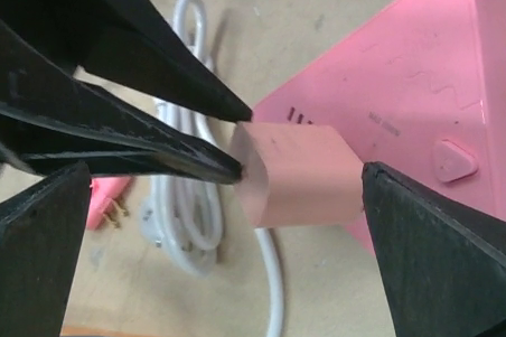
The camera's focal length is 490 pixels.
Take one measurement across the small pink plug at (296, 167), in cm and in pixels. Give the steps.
Physical size ≈ 3.9 cm
Edge pixels: (296, 124), (296, 224)
Size in the image = 224 − 124 = 100 px
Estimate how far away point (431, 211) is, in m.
0.10
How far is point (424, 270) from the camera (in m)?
0.10
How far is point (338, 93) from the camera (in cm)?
21.2
